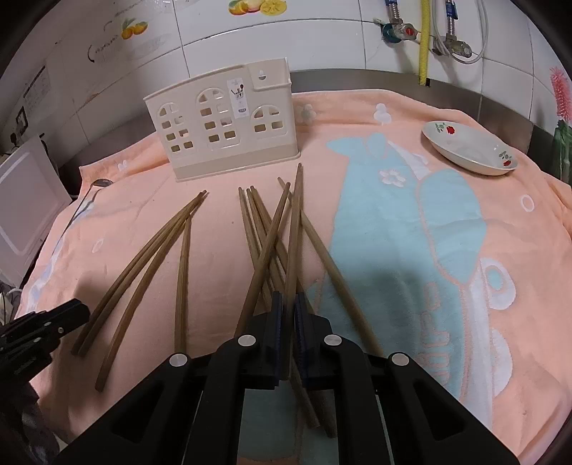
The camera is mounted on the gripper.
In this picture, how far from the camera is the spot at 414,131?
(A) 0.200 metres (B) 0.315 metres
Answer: B
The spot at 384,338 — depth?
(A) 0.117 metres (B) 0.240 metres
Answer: A
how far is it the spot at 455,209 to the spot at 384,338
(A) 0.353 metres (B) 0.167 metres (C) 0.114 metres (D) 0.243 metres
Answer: B
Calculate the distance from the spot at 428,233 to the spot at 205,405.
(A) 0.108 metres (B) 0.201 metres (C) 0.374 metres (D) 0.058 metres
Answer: B
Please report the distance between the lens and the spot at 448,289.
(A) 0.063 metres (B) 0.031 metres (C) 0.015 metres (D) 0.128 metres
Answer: D
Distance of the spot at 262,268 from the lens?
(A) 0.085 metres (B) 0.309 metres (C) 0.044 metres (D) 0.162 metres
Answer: D
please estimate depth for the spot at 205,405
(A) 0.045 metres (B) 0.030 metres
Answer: A
